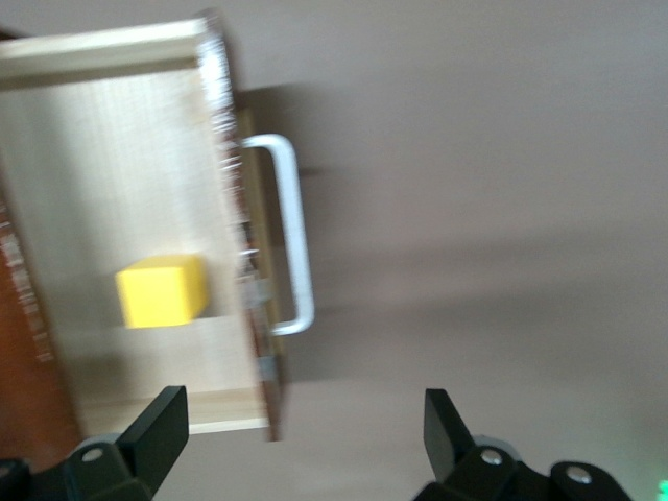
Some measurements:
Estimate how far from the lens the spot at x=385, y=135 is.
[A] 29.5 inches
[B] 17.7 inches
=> B
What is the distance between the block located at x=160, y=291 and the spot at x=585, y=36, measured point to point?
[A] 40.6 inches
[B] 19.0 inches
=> B
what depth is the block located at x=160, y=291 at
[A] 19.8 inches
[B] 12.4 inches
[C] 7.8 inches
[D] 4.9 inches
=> B
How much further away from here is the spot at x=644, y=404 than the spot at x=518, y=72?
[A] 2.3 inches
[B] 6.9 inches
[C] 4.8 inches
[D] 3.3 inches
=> D
